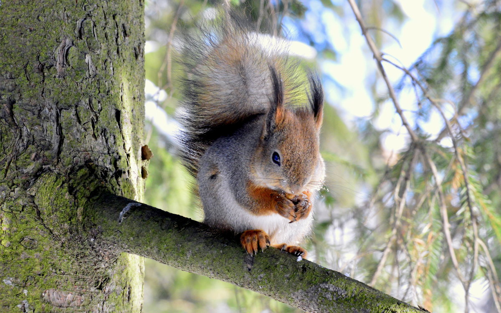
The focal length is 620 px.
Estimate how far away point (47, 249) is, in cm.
41.4
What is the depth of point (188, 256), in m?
0.411
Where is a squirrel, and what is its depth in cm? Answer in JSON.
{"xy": [251, 134], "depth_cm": 53.5}
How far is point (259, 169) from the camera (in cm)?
50.8
